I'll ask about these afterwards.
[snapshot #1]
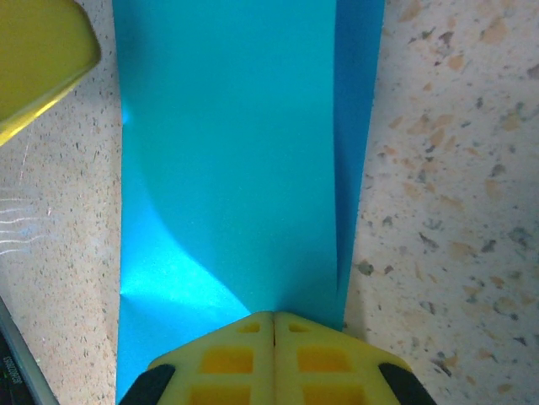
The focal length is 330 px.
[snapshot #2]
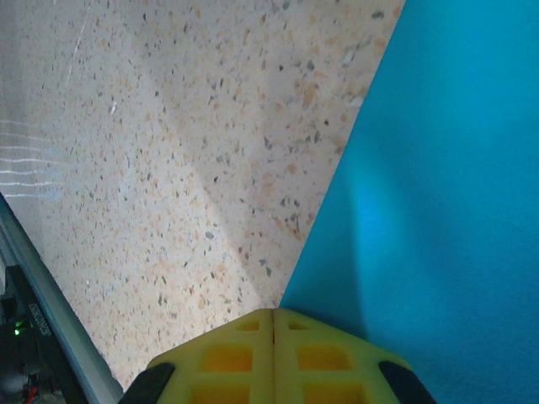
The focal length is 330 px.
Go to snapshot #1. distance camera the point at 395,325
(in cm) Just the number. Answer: 7.2
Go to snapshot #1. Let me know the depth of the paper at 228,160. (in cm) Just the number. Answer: 9.5
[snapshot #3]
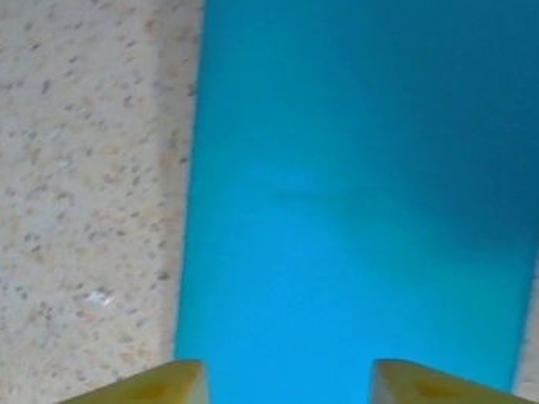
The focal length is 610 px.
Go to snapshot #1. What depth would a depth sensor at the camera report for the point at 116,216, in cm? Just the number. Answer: 15.7
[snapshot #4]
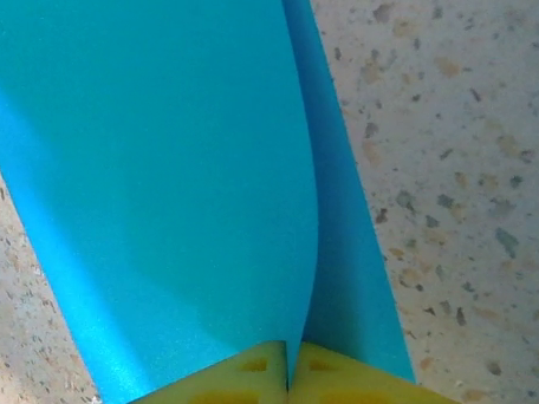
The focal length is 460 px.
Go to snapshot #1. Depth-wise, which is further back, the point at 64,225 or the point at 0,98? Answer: point at 64,225
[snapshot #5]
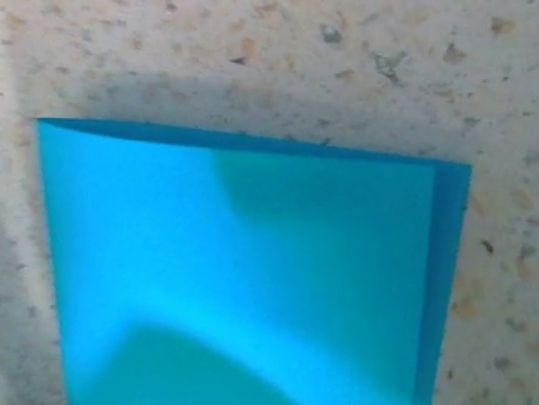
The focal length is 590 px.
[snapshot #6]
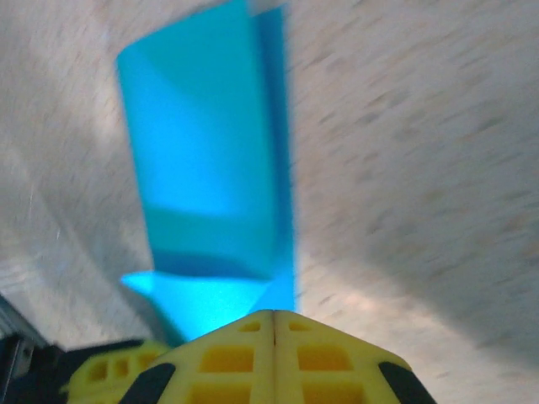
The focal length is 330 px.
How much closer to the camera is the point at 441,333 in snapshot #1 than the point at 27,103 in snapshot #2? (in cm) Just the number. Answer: 21.3
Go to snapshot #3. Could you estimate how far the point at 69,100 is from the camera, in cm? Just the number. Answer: 20.3
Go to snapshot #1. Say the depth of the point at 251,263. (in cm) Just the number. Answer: 9.3
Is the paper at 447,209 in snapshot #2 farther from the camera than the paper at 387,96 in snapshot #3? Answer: No
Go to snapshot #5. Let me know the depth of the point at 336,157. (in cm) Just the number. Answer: 9.9
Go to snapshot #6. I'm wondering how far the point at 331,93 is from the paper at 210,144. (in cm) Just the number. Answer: 5.8
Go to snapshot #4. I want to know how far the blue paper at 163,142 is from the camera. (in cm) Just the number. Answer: 9.4
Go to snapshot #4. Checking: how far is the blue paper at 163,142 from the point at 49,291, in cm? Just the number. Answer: 8.2
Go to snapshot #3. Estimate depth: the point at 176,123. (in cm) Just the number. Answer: 18.5
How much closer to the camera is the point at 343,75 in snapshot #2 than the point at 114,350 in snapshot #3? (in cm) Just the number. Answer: 12.8
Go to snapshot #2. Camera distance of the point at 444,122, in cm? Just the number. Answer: 6.3
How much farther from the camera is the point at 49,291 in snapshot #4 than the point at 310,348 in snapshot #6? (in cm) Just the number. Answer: 7.6
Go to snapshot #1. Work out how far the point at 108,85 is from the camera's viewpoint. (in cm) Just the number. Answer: 15.4
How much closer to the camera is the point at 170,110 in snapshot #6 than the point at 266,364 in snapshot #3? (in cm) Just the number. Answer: 3.0
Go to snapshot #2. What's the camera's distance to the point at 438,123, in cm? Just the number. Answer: 6.4
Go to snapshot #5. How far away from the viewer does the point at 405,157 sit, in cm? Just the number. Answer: 9.7
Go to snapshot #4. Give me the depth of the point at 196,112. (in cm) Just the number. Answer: 8.7
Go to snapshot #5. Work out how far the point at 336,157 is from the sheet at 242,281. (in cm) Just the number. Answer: 3.0
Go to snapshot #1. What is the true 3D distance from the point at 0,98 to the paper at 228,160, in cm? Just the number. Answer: 5.3
